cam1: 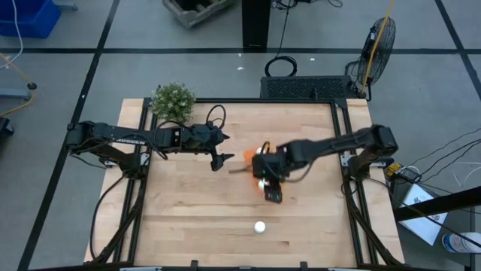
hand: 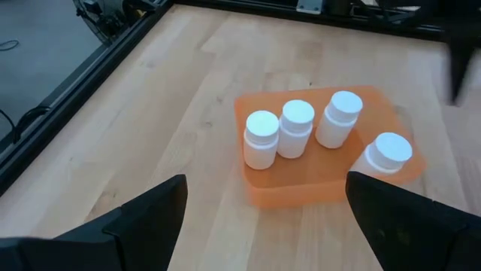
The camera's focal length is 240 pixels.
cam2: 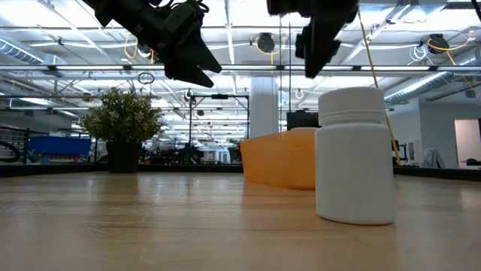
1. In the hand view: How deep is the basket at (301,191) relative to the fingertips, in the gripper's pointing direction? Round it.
~5 inches
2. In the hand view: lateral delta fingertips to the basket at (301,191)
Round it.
2 inches to the right
